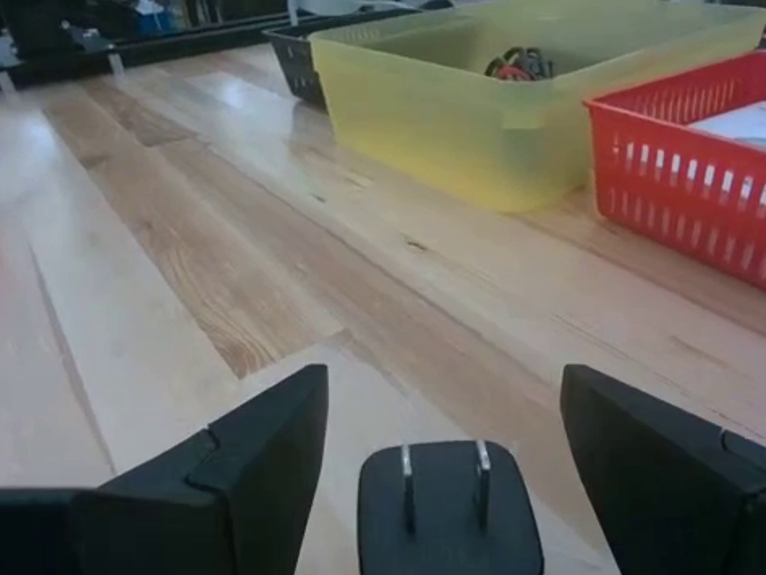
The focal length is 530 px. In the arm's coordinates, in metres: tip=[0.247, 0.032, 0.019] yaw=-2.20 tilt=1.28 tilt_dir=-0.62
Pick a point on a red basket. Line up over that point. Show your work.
Red basket: at (763, 211)
Where the gripper would land: (442, 511)
Gap right in the image ~ 0.124 m
Gap up in the image ~ 0.095 m
Image right, in the arm's axes = (cos(yaw), sin(yaw)) = (cos(-2.20), sin(-2.20)) = (-0.589, -0.808)
Image up, in the arm's axes = (-sin(yaw), cos(yaw)) = (0.808, -0.589)
Move = gap right * image right + gap up * image up = 0.124 * (-0.589, -0.808) + 0.095 * (0.808, -0.589) = (0.004, -0.156) m
New position = tip + move = (0.247, 0.032) + (0.004, -0.156) = (0.251, -0.124) m
Distance to move = sqrt(0.004**2 + (-0.156)**2) = 0.156 m
Lined up before moving (within 0.02 m)? 0.156 >= 0.02, so no
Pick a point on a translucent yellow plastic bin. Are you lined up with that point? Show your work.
Translucent yellow plastic bin: at (486, 135)
Where the gripper would land: (442, 511)
Gap right in the image ~ 0.031 m
Gap up in the image ~ 0.168 m
Image right, in the arm's axes = (cos(yaw), sin(yaw)) = (cos(-2.20), sin(-2.20)) = (-0.589, -0.808)
Image up, in the arm's axes = (-sin(yaw), cos(yaw)) = (0.808, -0.589)
Move = gap right * image right + gap up * image up = 0.031 * (-0.589, -0.808) + 0.168 * (0.808, -0.589) = (0.117, -0.124) m
New position = tip + move = (0.247, 0.032) + (0.117, -0.124) = (0.364, -0.092) m
Distance to move = sqrt(0.117**2 + (-0.124)**2) = 0.170 m
Lined up (within 0.02 m)? 0.170 >= 0.02, so no
